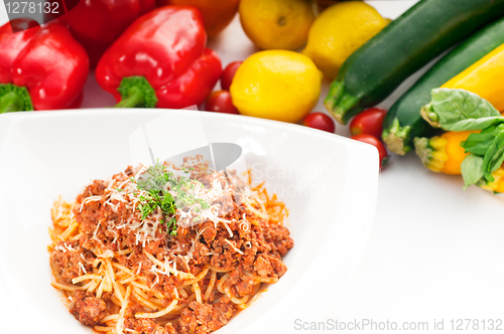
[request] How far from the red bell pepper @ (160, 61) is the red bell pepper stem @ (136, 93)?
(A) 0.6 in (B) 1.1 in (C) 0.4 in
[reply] (B) 1.1 in
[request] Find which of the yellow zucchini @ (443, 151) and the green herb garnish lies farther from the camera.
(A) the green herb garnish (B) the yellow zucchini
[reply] (B) the yellow zucchini
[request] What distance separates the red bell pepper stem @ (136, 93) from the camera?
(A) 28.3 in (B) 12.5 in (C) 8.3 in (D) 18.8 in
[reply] (D) 18.8 in
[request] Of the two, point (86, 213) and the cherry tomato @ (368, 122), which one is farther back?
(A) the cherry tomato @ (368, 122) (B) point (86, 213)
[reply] (A) the cherry tomato @ (368, 122)
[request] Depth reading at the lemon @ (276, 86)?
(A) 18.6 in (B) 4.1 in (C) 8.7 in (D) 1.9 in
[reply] (A) 18.6 in
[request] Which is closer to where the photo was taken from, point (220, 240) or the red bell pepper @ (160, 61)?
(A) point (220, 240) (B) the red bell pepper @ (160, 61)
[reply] (A) point (220, 240)
